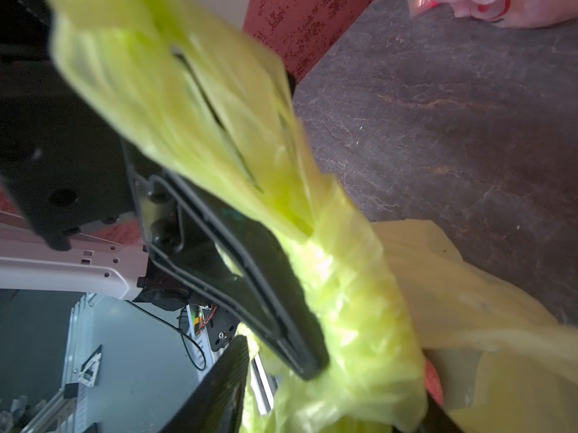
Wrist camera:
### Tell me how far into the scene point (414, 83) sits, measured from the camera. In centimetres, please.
About 39.1 cm

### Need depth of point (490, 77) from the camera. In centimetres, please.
About 32.3 cm

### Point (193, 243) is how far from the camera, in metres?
About 0.096 m

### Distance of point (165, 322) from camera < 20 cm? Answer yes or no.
No

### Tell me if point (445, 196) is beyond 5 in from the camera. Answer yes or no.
Yes

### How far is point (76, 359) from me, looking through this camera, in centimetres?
About 68.4 cm

